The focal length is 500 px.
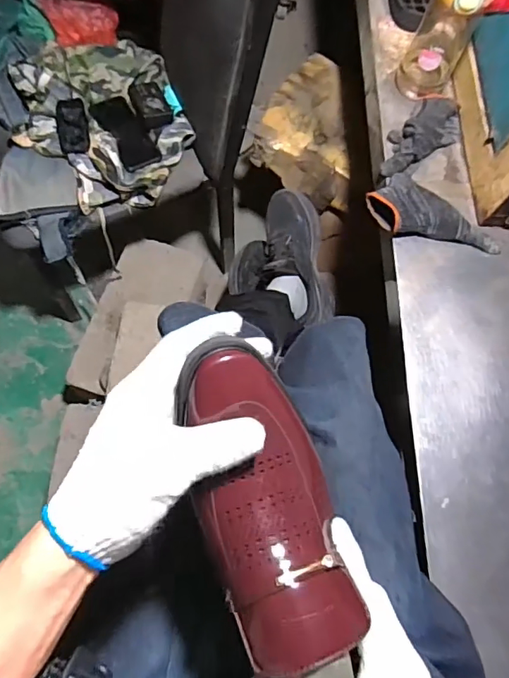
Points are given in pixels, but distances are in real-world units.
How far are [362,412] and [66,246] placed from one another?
66.1 cm

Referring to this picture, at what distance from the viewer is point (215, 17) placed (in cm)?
78.5

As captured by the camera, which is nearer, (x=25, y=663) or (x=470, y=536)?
(x=25, y=663)

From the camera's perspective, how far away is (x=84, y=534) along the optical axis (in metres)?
0.30

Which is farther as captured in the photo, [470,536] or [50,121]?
[50,121]

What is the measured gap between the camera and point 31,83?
971 mm

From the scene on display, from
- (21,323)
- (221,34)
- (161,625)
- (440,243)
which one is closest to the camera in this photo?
(161,625)

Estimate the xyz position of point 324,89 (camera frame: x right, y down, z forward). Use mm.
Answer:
(160, -581, 1137)

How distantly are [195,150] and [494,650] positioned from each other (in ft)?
3.01

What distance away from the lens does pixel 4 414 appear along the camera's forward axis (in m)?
1.25

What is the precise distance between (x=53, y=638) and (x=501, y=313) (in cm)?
62.8

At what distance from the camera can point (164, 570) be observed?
46.2 centimetres

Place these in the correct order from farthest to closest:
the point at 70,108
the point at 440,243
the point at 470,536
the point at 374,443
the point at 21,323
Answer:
1. the point at 21,323
2. the point at 70,108
3. the point at 440,243
4. the point at 470,536
5. the point at 374,443

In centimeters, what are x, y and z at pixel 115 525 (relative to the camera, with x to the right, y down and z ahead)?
(-8.2, 10.8, 29.8)

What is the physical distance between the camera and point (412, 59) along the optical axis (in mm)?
744

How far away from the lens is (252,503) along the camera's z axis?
1.054 ft

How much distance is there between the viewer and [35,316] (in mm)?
1334

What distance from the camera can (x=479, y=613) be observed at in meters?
0.56

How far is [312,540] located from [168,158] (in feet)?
2.76

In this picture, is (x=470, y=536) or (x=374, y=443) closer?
(x=374, y=443)

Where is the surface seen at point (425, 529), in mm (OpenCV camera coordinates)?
(193, 215, 589)

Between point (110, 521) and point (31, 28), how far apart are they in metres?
1.58

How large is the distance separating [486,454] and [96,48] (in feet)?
3.36
